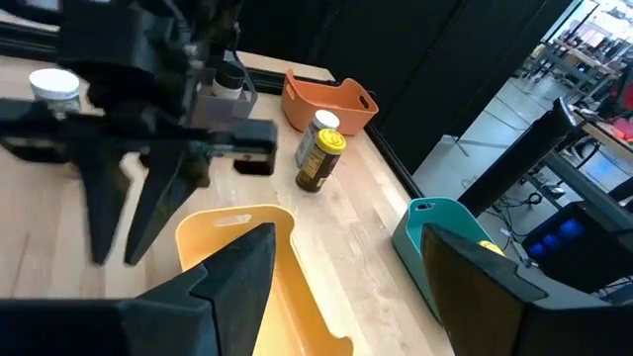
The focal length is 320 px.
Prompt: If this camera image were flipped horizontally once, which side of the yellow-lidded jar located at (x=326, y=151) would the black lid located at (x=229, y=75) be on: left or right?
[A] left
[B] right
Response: [B] right

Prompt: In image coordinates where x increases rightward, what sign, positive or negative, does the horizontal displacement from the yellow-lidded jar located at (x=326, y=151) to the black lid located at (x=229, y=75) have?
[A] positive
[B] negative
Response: [B] negative

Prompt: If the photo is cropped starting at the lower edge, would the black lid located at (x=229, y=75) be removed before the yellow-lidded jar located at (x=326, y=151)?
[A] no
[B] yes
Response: [A] no

